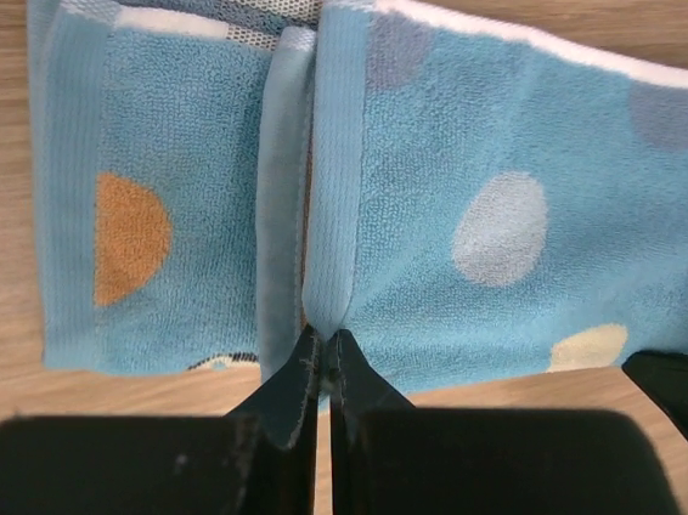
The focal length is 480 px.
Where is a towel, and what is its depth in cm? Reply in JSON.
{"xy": [517, 213], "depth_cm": 18.1}
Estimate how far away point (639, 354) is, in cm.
22.4
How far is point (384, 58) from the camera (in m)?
0.145
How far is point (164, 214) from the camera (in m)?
0.151
